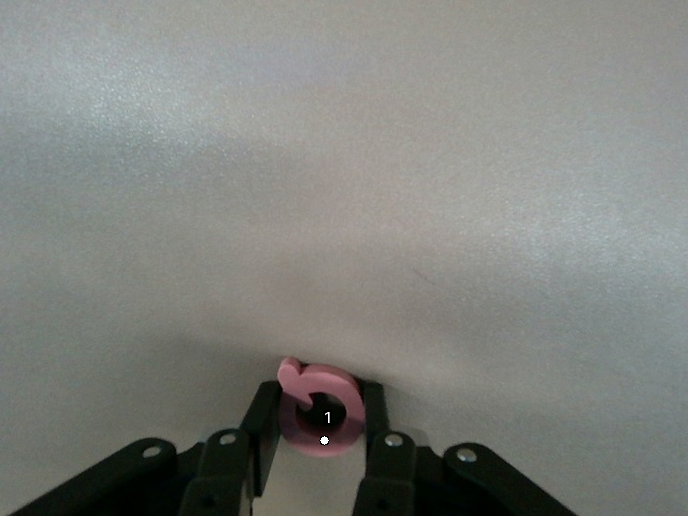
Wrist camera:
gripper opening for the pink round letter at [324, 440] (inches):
1.2
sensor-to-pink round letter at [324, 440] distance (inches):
5.9
